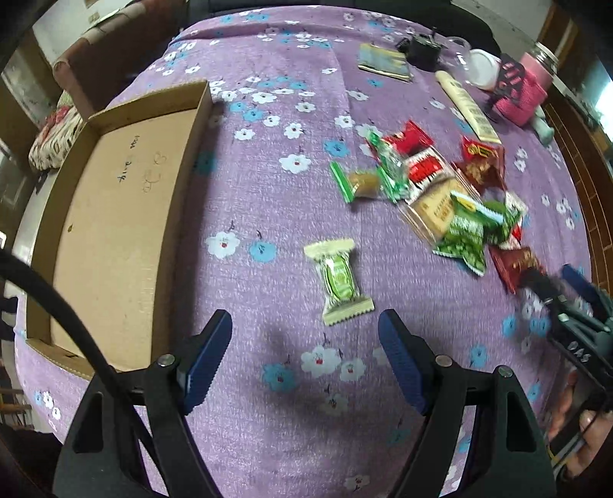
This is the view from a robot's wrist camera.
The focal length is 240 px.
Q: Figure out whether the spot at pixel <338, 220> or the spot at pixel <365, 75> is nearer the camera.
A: the spot at pixel <338, 220>
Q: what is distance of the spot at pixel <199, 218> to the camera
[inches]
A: 7.0 inches
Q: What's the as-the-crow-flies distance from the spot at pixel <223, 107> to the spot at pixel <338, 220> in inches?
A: 7.5 inches
